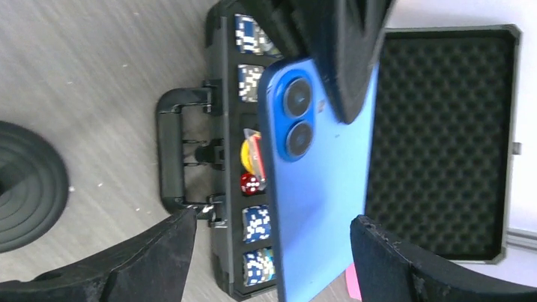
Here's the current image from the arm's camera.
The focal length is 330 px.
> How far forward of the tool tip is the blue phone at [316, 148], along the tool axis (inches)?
About 0.8 in along the axis.
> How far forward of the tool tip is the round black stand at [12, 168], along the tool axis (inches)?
About 3.7 in along the axis.
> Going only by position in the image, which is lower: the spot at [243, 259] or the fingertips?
The spot at [243, 259] is lower in the image.
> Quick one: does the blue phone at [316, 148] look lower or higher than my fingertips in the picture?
In the picture, the blue phone at [316, 148] appears higher than the fingertips.
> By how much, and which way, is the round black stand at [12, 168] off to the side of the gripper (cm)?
21.7 cm to the left, more or less.
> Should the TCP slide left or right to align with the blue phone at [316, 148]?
I'd say right.
